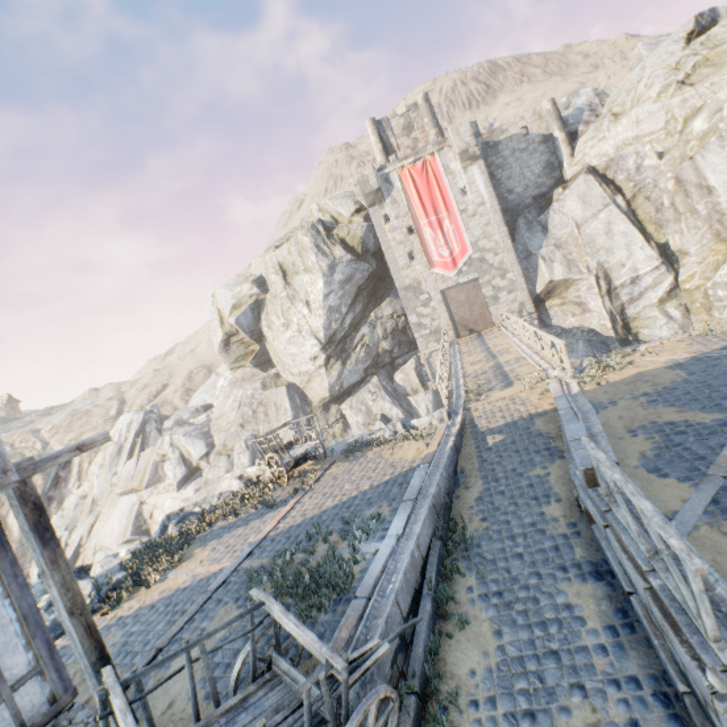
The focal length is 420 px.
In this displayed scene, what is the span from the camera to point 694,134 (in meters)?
24.0

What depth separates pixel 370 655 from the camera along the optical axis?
5.76m

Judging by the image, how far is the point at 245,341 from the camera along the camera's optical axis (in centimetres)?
4074

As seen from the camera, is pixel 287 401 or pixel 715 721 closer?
pixel 715 721

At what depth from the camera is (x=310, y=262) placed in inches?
1354

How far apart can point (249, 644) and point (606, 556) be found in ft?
20.2

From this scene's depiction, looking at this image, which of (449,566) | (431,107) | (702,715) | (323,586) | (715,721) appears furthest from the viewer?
(431,107)

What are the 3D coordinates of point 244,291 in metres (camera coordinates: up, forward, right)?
(6.71, 38.64, -10.97)

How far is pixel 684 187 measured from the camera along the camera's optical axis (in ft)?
80.4

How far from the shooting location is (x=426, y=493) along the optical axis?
1000cm

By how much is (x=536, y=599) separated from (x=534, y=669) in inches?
46.6

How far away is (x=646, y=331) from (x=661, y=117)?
1366cm

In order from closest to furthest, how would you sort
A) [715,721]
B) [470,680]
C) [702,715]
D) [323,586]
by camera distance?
[715,721] → [702,715] → [470,680] → [323,586]

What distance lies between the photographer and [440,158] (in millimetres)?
30166

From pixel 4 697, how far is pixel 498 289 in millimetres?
31061

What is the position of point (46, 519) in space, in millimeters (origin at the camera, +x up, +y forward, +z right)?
(-2171, 6105, -4445)

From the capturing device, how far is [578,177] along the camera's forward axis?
29.5 m

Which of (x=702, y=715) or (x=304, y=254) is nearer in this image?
(x=702, y=715)

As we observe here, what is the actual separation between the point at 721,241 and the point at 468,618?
25.9m

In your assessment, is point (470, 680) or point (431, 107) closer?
point (470, 680)

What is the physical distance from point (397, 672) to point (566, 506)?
488cm

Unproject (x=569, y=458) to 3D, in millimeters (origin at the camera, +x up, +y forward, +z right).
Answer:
(-2017, 9086, 4412)

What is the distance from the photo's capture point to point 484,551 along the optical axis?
906 centimetres
